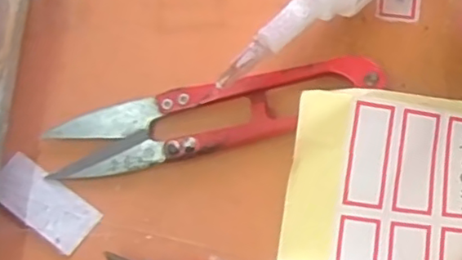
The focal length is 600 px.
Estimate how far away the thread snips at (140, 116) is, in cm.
18.2
